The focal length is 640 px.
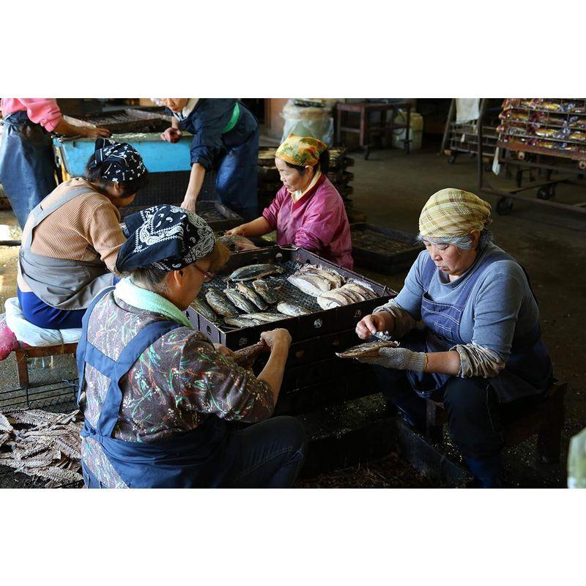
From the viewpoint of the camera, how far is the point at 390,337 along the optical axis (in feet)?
10.1

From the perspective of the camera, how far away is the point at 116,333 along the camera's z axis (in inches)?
81.1

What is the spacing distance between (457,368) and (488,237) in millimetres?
591

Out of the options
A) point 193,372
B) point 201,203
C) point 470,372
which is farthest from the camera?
point 201,203

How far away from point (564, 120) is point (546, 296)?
2.76 meters

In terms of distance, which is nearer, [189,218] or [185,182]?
[189,218]

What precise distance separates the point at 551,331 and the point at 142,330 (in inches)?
147

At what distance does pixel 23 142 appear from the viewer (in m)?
5.82

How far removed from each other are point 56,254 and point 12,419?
0.98 m

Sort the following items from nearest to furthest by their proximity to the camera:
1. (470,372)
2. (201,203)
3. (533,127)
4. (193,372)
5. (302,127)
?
(193,372) < (470,372) < (201,203) < (533,127) < (302,127)

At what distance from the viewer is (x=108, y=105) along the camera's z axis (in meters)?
10.5

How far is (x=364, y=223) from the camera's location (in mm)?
7168

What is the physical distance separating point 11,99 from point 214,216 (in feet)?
6.67

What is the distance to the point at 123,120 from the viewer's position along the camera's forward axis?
6.79 meters

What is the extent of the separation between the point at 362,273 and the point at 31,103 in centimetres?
328

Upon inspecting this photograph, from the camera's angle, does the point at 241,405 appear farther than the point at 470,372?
No

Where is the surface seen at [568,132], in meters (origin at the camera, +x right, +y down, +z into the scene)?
(3.12, -1.82, 7.23)

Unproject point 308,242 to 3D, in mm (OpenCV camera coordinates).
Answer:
(96, -319, 4062)

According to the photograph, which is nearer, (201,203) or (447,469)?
(447,469)

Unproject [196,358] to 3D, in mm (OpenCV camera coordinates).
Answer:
(-302, 206, 2002)

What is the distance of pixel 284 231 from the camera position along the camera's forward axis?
4461 millimetres

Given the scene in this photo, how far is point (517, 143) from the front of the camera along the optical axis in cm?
778

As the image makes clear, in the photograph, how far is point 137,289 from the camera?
2094 mm
